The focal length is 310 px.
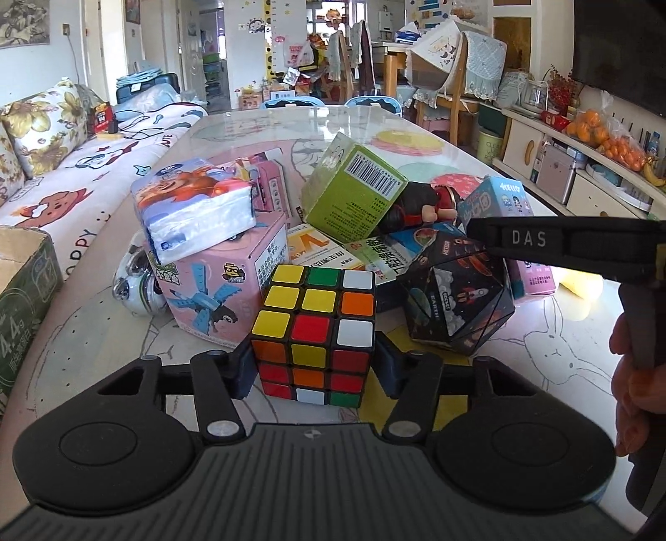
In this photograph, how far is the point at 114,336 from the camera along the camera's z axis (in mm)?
176

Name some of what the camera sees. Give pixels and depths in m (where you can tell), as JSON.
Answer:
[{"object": "cardboard carton", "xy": [25, 300]}, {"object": "green box", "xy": [353, 187]}, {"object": "black folding cube", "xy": [454, 303], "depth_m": 0.148}, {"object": "tissue pack", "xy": [196, 212]}, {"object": "pink brick-set box", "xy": [220, 286], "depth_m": 0.145}]

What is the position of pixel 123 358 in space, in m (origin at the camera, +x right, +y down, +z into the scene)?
(-0.122, 0.060, 0.163)

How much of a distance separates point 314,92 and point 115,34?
263.2 cm

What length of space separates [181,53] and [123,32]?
1472 millimetres

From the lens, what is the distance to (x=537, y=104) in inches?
42.75

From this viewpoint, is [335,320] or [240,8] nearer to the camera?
[335,320]

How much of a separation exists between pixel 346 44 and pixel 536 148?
5.071 ft

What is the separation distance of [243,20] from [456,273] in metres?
4.131

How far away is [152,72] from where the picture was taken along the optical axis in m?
1.412

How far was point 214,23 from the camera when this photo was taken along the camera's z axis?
3512 mm

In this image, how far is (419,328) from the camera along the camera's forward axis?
0.166 m

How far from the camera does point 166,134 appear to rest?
1.025 metres

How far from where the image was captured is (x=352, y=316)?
12.1 cm

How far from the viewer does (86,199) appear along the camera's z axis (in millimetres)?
599

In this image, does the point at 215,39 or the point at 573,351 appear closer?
the point at 573,351

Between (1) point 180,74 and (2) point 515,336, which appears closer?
(2) point 515,336

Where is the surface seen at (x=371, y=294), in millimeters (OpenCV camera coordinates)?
(23, 13, 130)
